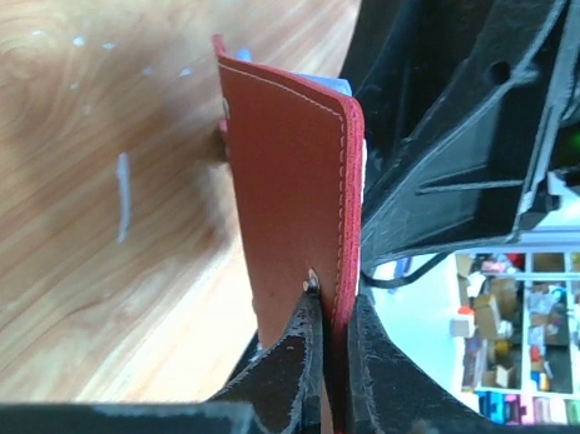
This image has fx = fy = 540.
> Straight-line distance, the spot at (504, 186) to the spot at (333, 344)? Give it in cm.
about 12.7 centimetres
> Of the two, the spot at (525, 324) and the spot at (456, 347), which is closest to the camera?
the spot at (456, 347)
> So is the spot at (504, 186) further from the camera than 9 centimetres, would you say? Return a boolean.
true
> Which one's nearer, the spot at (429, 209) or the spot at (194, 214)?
the spot at (429, 209)
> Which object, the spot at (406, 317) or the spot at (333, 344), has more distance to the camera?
the spot at (406, 317)
